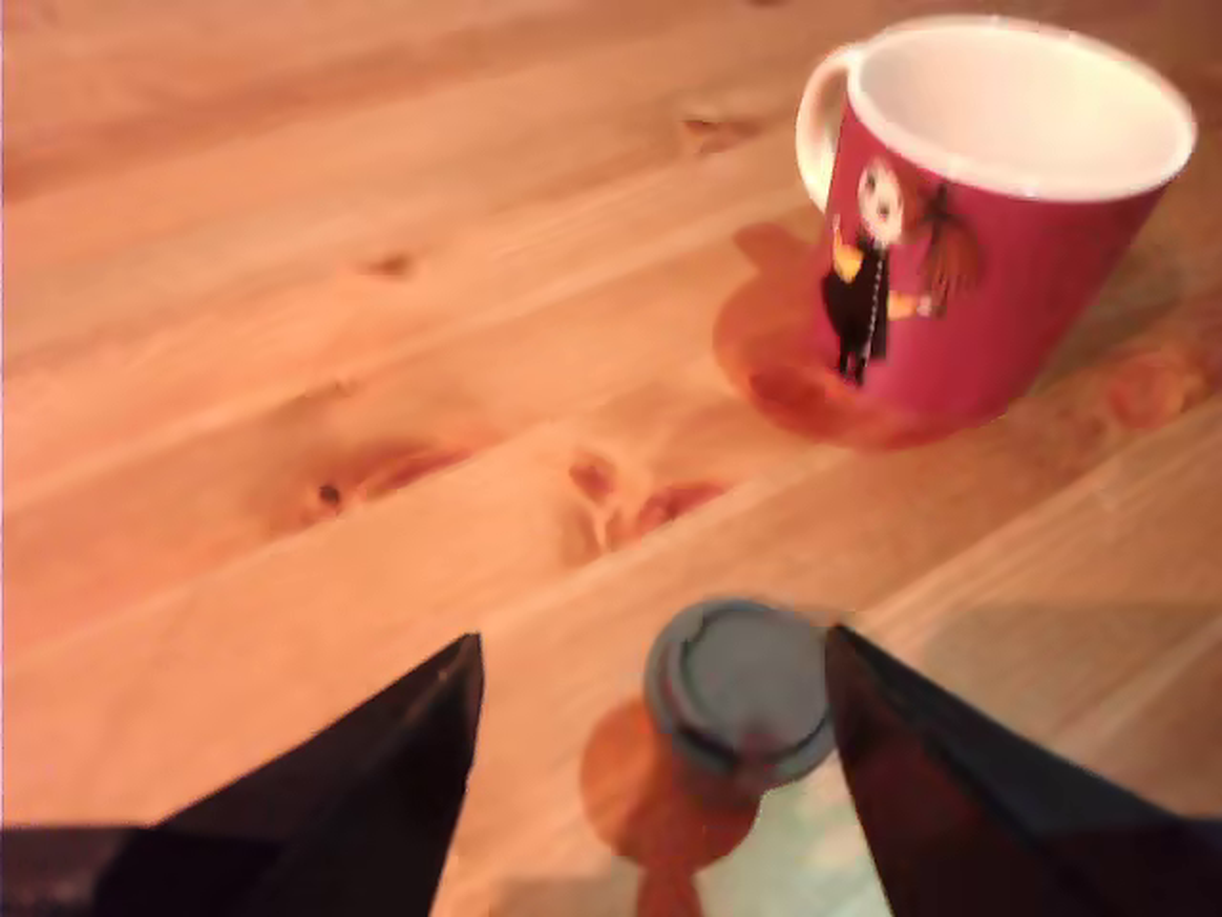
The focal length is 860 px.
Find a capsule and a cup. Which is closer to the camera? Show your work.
Capsule: pixel (743, 688), depth ≈ 15.5 cm
Cup: pixel (991, 211), depth ≈ 19.4 cm
Compare the depths: 15.5 < 19.4
Answer: capsule
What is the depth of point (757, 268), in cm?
29.7
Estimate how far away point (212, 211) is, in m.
0.30
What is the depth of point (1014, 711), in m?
0.20
